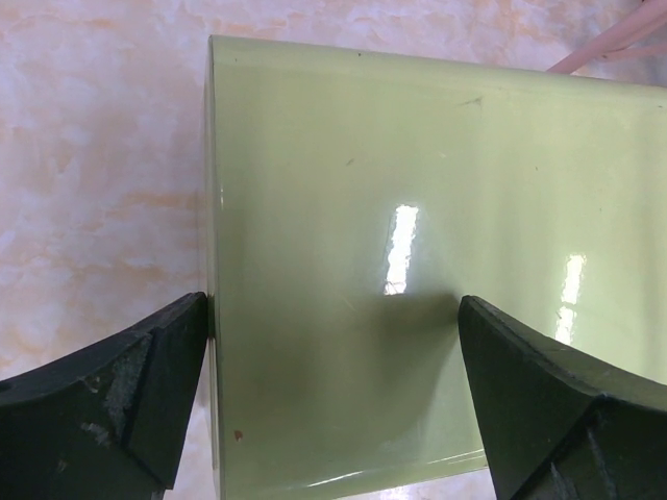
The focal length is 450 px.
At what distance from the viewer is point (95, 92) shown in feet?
1.00

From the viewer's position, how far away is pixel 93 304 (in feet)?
0.94

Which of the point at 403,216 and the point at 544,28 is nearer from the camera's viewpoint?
the point at 403,216

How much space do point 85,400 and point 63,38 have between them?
1.049 feet

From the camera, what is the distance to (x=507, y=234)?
0.15 meters

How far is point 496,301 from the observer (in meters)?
0.15

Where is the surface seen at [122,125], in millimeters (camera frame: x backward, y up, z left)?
(-308, 86, 146)

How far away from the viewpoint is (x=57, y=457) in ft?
0.22

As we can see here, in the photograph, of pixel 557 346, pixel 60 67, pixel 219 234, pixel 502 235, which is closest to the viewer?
pixel 557 346

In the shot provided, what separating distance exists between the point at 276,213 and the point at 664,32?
0.58 m

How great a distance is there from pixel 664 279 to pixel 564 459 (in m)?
0.13

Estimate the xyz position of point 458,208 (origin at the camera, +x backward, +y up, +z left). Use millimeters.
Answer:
(-150, 14, -41)

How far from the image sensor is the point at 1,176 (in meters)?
0.28

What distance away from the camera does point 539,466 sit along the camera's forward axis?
0.09 m

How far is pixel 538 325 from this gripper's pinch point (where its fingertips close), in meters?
0.07

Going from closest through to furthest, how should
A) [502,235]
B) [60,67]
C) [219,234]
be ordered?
1. [219,234]
2. [502,235]
3. [60,67]

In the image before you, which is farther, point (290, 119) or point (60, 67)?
point (60, 67)

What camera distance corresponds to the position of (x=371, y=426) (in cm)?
13.9

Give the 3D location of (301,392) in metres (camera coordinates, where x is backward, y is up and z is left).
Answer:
(-0.133, -0.042, 0.009)

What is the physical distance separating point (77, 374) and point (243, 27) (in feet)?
1.08

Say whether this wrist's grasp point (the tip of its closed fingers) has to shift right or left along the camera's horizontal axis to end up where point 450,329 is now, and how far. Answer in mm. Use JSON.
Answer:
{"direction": "right", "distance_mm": 39}

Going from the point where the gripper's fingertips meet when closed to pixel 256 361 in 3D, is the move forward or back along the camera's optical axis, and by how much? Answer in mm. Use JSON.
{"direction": "back", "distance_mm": 20}

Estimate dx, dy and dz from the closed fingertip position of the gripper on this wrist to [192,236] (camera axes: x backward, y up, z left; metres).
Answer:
(-0.162, 0.028, 0.097)

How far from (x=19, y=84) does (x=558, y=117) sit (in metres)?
0.32

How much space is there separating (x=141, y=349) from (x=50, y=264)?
0.23 metres

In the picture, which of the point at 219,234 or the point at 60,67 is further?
the point at 60,67

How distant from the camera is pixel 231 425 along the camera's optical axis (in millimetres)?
126
